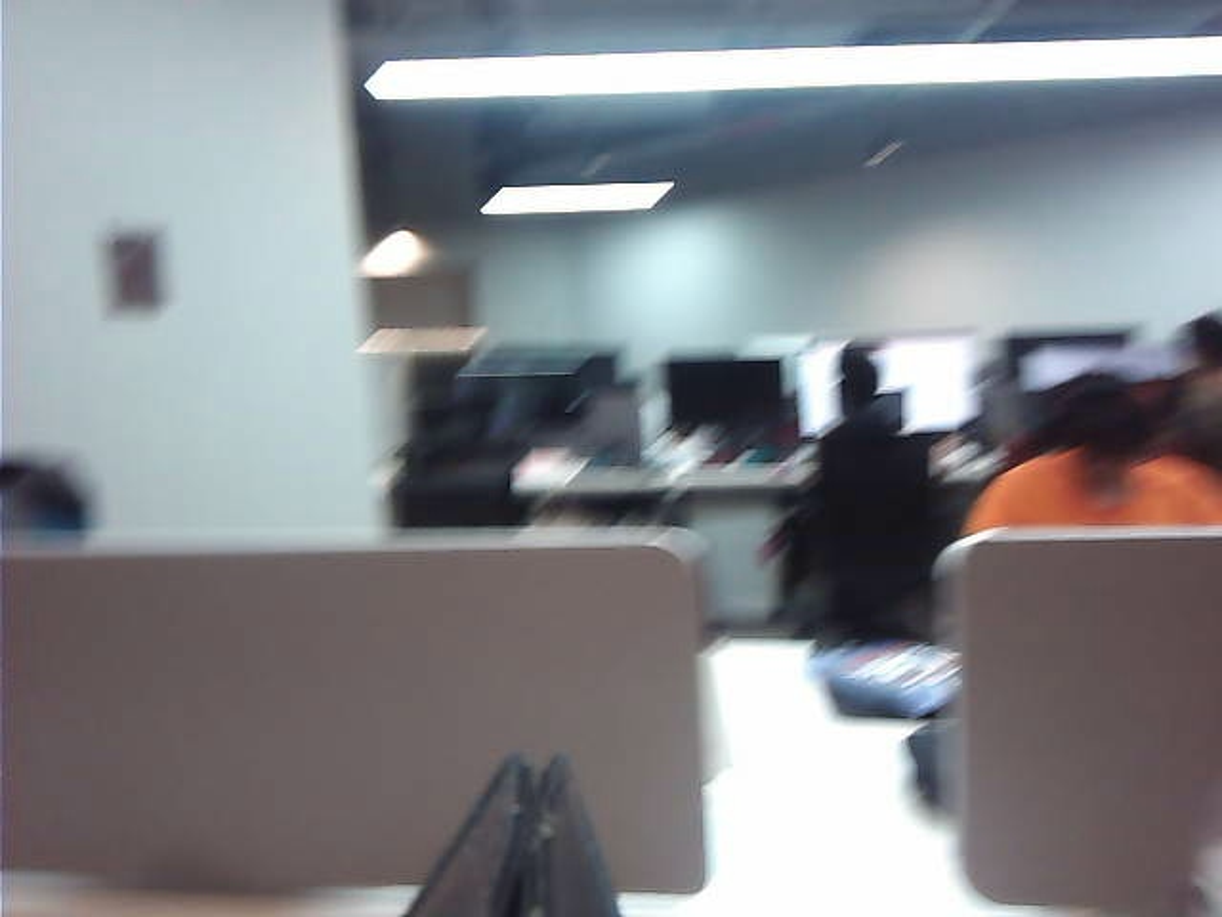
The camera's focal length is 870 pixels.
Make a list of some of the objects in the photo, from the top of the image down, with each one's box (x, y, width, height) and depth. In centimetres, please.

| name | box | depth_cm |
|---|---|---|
| long ceiling light | [365, 36, 857, 63] | 328.7 |
| long ceiling light | [481, 181, 193, 35] | 437.2 |
| wall switch plate | [105, 229, 59, 84] | 214.4 |
| black computer monitor | [1004, 329, 128, 61] | 381.1 |
| black computer monitor | [666, 357, 117, 71] | 403.1 |
| black office chair | [808, 436, 128, 206] | 319.8 |
| black office chair | [0, 458, 92, 77] | 128.9 |
| white office desk | [514, 460, 303, 167] | 399.5 |
| gray desk divider panel | [941, 529, 281, 384] | 69.6 |
| gray desk divider panel | [2, 531, 703, 361] | 74.0 |
| blue bag | [810, 640, 150, 78] | 120.7 |

